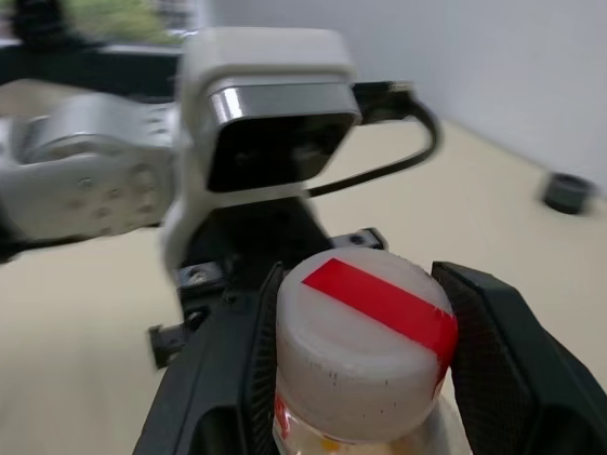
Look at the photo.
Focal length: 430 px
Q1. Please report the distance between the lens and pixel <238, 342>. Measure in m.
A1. 0.071 m

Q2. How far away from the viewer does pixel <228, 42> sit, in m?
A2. 0.113 m

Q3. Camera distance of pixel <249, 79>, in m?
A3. 0.113 m

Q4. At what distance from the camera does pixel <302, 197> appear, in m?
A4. 0.170 m

